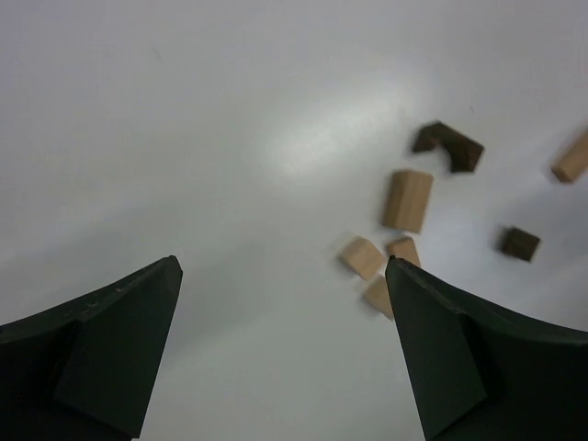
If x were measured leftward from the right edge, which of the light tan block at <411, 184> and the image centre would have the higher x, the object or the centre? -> the centre
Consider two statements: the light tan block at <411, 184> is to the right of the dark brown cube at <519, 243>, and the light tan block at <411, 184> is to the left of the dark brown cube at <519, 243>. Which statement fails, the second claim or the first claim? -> the first claim
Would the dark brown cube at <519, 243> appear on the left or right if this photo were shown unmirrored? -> right
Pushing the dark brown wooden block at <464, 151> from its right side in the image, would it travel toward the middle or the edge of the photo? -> the middle
